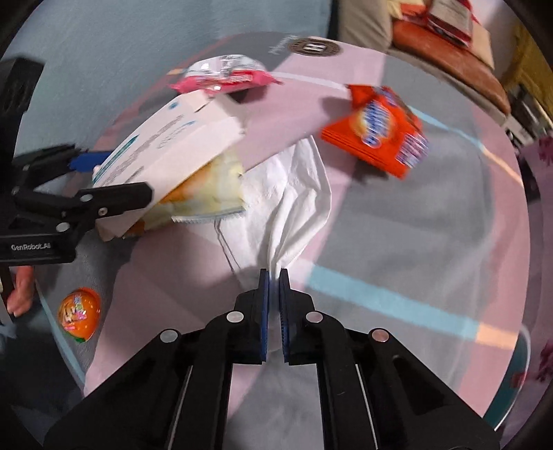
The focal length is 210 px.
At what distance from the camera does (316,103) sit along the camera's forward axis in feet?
0.619

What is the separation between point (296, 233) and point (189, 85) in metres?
0.160

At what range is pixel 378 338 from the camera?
0.061m

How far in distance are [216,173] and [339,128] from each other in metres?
0.091

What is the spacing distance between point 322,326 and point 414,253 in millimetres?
101

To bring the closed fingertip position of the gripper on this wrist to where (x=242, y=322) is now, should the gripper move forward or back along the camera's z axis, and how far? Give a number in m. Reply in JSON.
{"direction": "back", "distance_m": 0.056}

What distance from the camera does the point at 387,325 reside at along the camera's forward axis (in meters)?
0.112

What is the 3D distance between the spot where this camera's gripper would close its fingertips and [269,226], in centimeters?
3.6

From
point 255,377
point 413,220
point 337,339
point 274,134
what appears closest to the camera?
point 337,339

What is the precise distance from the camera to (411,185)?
5.71 inches

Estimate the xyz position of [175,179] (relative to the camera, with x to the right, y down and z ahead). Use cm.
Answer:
(-6.4, -2.9, 12.8)

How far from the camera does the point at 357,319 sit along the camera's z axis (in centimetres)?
11.7

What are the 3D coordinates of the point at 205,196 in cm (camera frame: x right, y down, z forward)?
(-4.5, -1.8, 13.6)

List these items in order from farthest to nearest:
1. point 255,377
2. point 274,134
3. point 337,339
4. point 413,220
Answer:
point 274,134
point 413,220
point 255,377
point 337,339

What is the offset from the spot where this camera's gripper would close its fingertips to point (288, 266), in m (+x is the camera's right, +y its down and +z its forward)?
(0.008, -0.010, 0.002)

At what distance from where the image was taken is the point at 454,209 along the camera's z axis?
132 mm

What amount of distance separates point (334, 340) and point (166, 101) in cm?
30.4

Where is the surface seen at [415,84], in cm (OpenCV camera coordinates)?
(19.7, -19.1, 19.7)

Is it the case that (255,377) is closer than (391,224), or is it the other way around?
(255,377)

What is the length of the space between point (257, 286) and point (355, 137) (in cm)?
11.9

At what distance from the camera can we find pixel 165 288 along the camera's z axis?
0.136 meters

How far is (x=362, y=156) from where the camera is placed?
0.133 metres

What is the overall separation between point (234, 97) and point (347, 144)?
0.478ft

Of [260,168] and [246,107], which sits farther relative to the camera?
[246,107]

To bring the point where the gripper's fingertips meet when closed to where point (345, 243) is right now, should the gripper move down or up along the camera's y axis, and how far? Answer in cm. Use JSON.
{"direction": "up", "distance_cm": 2.3}

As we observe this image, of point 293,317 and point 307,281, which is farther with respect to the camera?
point 307,281

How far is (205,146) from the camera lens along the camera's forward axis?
4.94 inches
